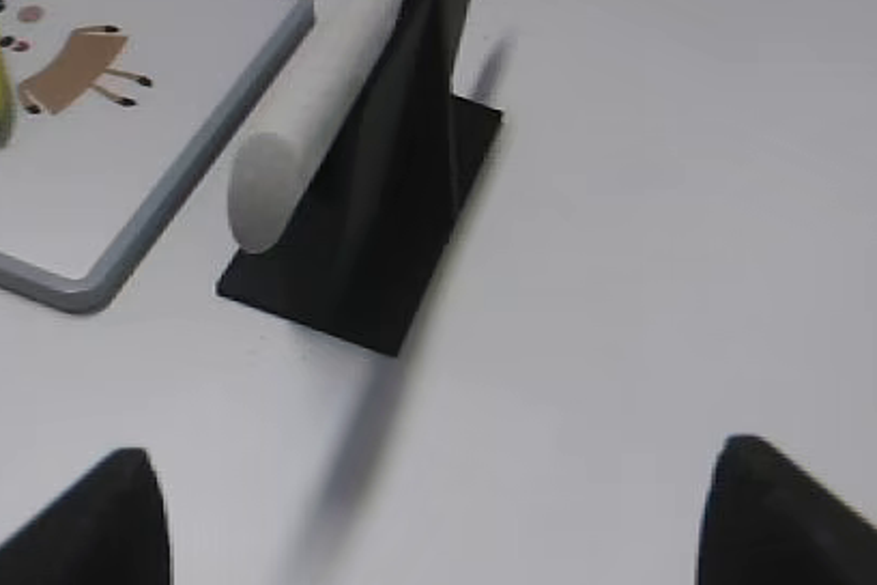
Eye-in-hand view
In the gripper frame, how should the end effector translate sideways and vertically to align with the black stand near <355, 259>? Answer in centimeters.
Left by 2.9 centimeters, down by 8.1 centimeters
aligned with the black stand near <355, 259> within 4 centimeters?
No
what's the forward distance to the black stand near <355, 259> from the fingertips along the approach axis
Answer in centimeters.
28.6 centimeters
